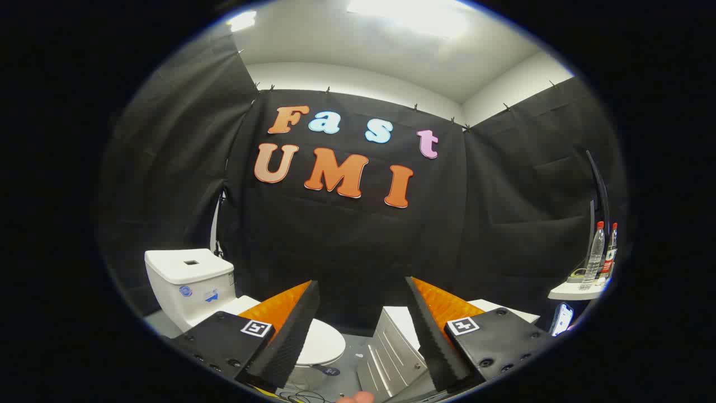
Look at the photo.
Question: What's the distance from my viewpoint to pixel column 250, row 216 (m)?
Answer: 1.198

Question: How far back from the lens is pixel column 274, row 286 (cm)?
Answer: 118.0

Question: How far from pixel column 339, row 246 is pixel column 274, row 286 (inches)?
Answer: 26.2

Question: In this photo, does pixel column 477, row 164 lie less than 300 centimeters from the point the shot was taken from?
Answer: yes

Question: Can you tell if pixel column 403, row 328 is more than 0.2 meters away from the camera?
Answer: yes

